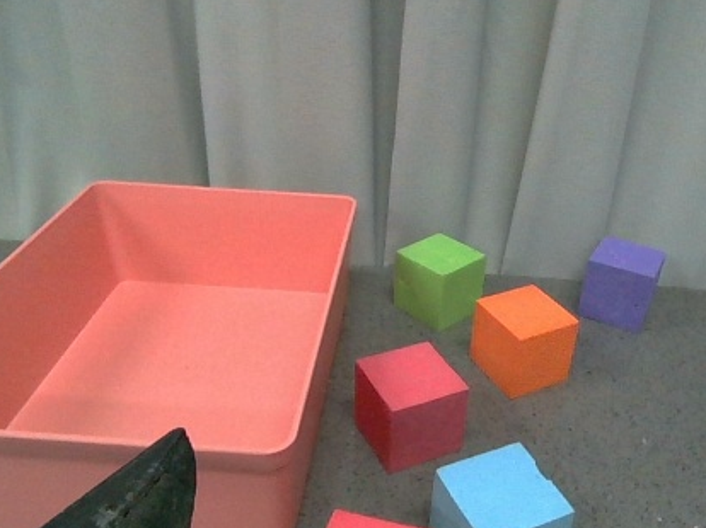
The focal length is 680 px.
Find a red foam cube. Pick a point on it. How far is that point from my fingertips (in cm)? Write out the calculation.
Where the fingertips would meet: at (480, 455), depth ≈ 10.2 cm
Red foam cube: at (410, 394), depth ≈ 45.2 cm
Forward = object depth - fingertip depth = 45.2 - 10.2 = 35.0 cm
Right of the fingertips ≈ -1.1 cm
Down from the fingertips ≈ 2.3 cm
Straight-line distance = √(forward² + right² + down²) = √(35.0² + (-1.1)² + 2.3²) = 35.1 cm
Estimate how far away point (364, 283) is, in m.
0.686
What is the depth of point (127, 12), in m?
0.593
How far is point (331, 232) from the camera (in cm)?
62.7
